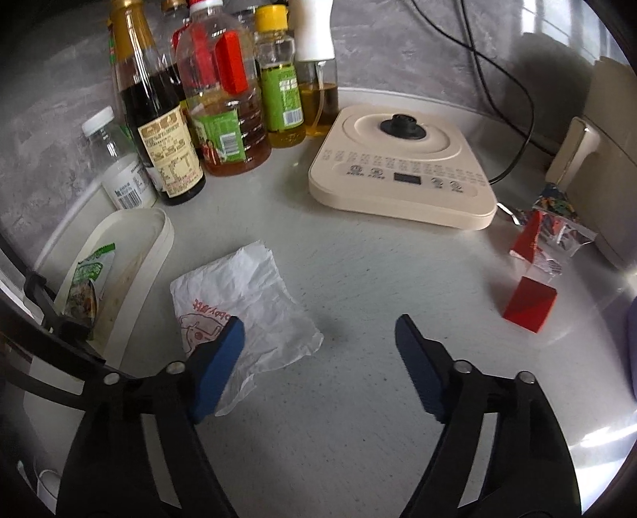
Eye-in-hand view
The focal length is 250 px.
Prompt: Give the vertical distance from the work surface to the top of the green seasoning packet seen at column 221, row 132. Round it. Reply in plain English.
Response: It reaches 3 inches.

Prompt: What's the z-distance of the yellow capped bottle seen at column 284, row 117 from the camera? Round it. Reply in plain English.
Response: It's 10 inches away.

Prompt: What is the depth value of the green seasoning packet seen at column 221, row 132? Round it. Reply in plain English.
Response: Its depth is about 8 inches.

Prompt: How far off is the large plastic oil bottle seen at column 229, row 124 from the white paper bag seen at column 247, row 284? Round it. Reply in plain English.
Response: approx 6 inches

